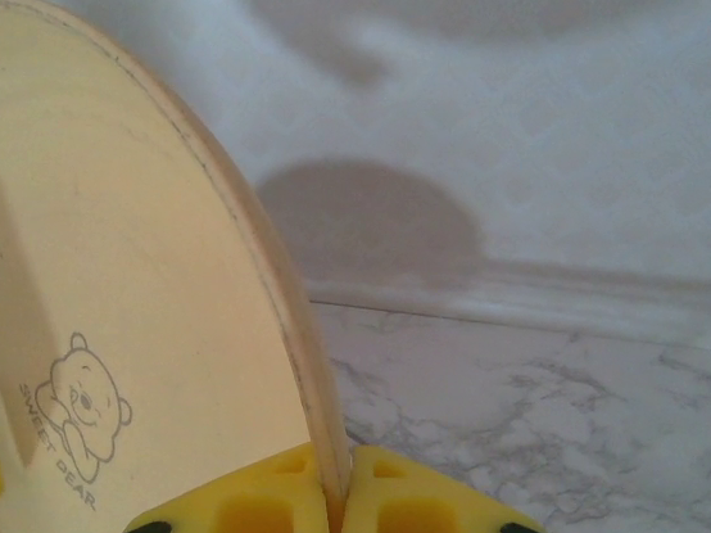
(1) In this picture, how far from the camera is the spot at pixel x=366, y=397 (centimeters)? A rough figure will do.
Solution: 51 cm
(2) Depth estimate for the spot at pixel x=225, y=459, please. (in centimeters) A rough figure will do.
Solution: 11 cm
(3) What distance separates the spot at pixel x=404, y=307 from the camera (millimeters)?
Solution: 573 mm
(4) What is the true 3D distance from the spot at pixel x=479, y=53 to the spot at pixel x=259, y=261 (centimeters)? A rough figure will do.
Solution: 32 cm
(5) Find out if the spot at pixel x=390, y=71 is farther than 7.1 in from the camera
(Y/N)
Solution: Y
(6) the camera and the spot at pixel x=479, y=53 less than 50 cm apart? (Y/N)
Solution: Y
